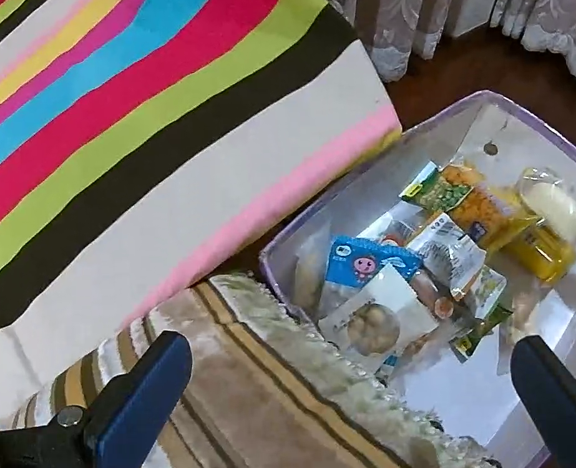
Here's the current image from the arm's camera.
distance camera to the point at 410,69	1260 millimeters
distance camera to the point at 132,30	345 millimeters
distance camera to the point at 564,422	63 millimeters
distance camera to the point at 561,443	62 millimeters
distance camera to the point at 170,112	287 millimeters
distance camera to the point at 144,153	267 millimeters
